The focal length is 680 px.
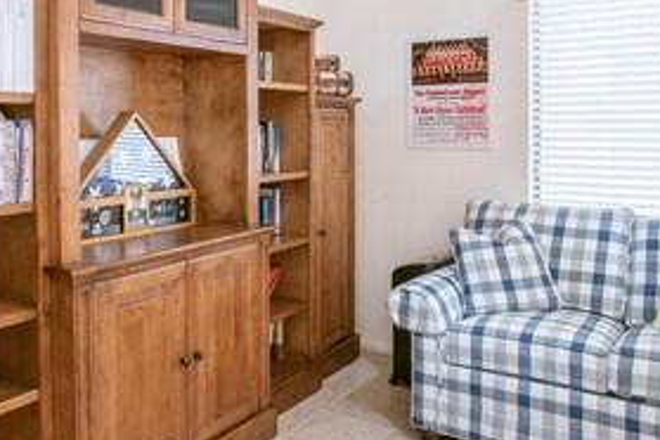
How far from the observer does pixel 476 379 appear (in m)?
2.96

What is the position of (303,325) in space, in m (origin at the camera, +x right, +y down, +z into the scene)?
(-0.15, 0.52, 3.60)

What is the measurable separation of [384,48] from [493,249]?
143 centimetres

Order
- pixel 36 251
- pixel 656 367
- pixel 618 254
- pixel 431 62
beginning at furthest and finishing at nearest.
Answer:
pixel 431 62 → pixel 618 254 → pixel 656 367 → pixel 36 251

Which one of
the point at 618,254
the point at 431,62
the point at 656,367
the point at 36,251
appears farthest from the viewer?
the point at 431,62

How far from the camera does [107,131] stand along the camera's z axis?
2.45 metres

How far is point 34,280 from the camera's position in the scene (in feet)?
6.66

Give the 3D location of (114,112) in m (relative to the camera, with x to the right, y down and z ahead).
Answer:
(-0.88, -0.44, 2.65)

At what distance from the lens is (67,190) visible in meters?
2.02

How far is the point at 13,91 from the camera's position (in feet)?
6.20

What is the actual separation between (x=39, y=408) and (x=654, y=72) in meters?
3.10

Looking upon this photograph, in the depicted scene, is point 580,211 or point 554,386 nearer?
point 554,386

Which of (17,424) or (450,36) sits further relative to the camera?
(450,36)

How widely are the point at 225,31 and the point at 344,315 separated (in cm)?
194

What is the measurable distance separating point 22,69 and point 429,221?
2.61m

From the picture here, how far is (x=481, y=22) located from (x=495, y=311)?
62.1 inches

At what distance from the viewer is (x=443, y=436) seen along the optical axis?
10.3 feet

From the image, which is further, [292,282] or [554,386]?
[292,282]

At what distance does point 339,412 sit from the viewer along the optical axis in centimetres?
337

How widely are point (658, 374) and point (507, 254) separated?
2.54 feet

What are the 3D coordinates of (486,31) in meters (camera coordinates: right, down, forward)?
(0.83, -1.03, 3.75)

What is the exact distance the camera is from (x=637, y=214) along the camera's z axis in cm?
358

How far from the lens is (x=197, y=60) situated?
292cm
